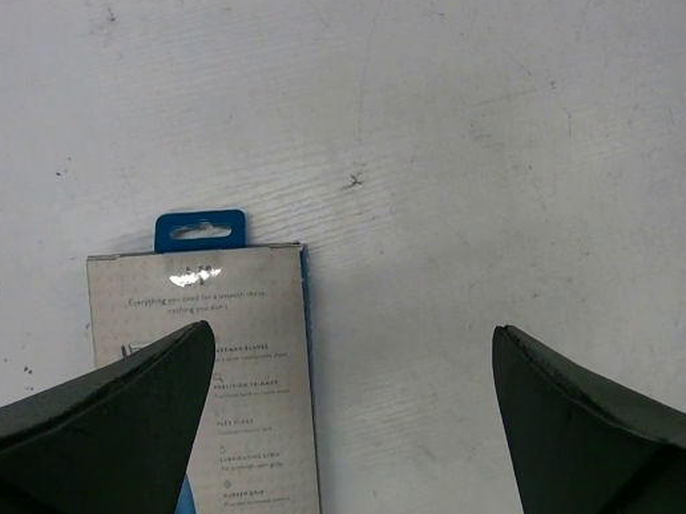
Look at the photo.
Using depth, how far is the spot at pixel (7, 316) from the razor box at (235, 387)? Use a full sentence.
The direct distance between the spot at pixel (7, 316) and the razor box at (235, 387) works out to 14.5 cm.
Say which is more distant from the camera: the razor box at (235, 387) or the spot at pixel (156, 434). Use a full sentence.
Comparing how far the razor box at (235, 387) and the spot at pixel (156, 434) are from the camera, the farther is the razor box at (235, 387).
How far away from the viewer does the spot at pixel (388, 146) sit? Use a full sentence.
From where the picture was taken, the spot at pixel (388, 146) is about 31.6 cm away.
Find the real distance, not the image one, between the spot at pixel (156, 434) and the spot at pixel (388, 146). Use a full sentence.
The 3D distance between the spot at pixel (156, 434) and the spot at pixel (388, 146) comes to 24.0 cm.
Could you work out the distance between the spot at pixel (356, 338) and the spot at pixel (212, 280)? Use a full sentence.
The direct distance between the spot at pixel (356, 338) and the spot at pixel (212, 280) works out to 9.3 cm.
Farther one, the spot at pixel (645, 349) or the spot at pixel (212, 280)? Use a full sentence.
Of the spot at pixel (645, 349) and the spot at pixel (212, 280), the one farther from the camera is the spot at pixel (645, 349).
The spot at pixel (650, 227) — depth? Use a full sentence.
Seen from the camera, the spot at pixel (650, 227) lies at a depth of 32.2 cm.
